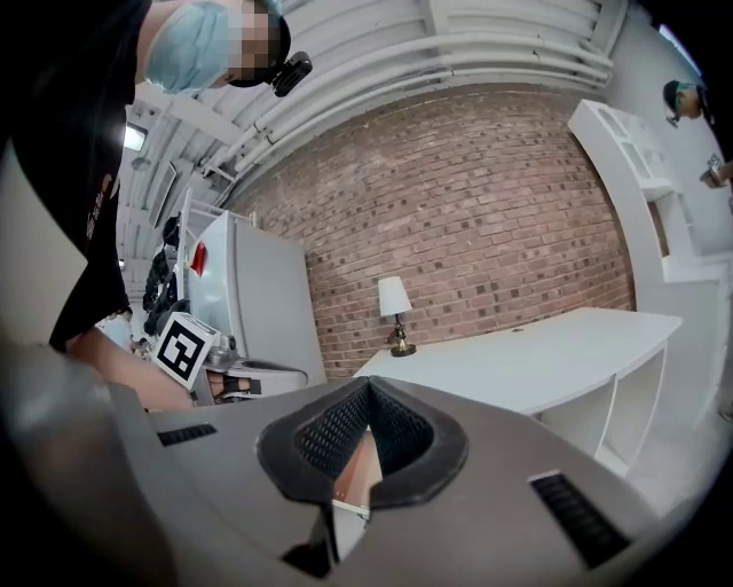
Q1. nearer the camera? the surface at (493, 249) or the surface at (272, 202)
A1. surface at (493, 249)

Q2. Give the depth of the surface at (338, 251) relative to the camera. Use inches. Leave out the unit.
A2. 43.8

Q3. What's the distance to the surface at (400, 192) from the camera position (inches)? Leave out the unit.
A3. 38.4

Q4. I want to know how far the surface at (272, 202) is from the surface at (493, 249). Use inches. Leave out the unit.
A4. 69.6

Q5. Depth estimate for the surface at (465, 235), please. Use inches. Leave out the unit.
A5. 33.4

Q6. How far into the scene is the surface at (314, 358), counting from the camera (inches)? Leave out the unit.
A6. 39.2

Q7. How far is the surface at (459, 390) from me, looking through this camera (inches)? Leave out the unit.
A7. 16.4

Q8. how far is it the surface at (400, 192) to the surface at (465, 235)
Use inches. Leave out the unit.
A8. 18.6

